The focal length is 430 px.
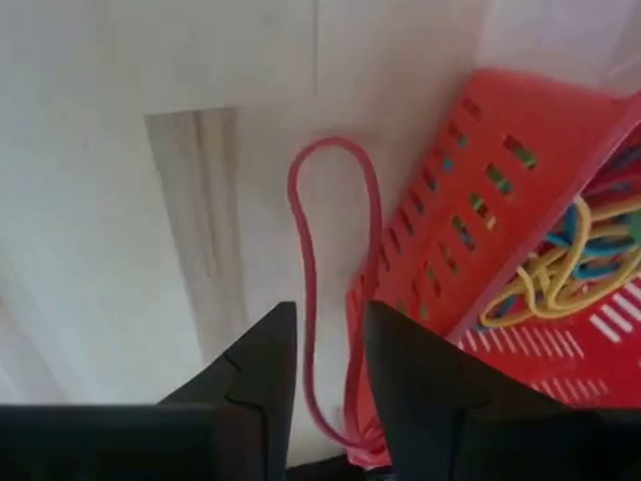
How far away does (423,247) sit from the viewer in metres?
0.123

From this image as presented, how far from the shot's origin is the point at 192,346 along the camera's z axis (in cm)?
16.0

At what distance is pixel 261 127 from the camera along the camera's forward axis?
4.51 inches

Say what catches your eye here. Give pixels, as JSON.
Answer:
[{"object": "small red square mesh bin", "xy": [489, 174]}]

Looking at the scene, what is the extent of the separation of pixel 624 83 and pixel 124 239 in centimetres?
15.6

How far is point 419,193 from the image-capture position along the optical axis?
0.430ft

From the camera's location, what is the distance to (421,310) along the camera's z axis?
11.6 cm

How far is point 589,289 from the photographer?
157mm

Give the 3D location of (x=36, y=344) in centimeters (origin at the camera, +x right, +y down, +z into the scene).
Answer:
(-9.6, 3.5, 14.0)

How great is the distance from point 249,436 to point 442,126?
10.7 centimetres

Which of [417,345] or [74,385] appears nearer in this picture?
[417,345]

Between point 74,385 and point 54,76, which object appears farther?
point 74,385

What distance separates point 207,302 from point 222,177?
1.96 inches

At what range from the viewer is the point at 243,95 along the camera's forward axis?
10.8 centimetres

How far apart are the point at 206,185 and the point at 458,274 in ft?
0.232

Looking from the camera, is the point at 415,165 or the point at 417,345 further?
the point at 415,165

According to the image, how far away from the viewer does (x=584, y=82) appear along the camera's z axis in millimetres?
132

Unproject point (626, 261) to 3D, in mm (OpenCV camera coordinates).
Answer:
(100, 7, 149)
